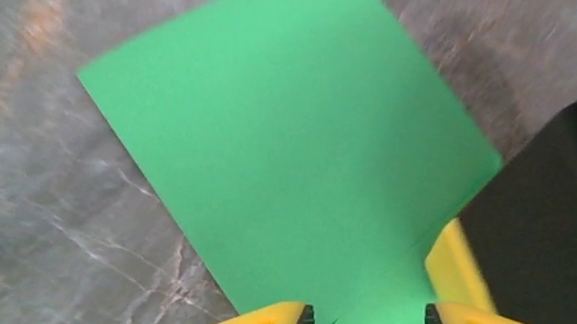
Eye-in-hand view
What's the minimum gripper opening that fits around the paper at (301,141)? Roughly is fine. Write numbers in words. Answer: ninety-five millimetres
